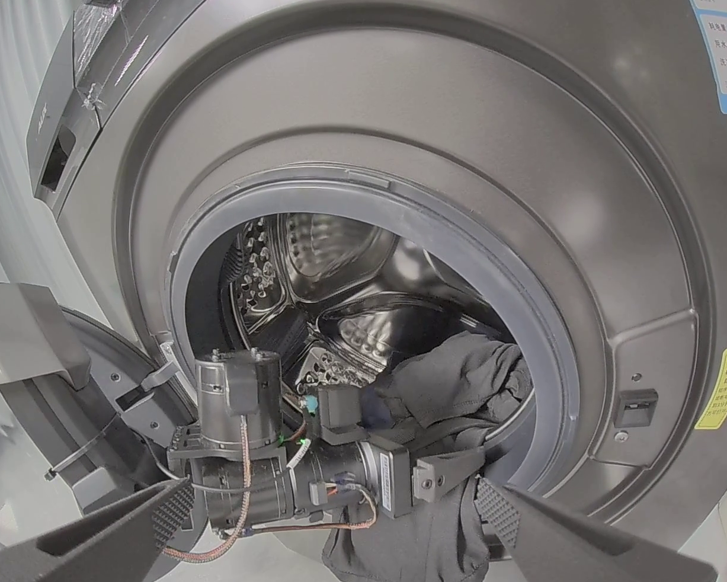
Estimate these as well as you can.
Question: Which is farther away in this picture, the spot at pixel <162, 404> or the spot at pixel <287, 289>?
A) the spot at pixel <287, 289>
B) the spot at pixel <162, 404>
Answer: A

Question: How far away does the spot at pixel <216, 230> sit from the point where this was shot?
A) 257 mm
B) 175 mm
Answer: B

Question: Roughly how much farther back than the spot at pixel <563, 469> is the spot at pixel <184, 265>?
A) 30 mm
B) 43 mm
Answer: B

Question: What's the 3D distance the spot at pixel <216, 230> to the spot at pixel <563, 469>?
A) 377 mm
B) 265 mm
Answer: B

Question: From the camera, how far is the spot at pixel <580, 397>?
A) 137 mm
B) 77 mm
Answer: A

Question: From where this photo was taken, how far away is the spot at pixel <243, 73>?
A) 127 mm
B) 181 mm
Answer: A

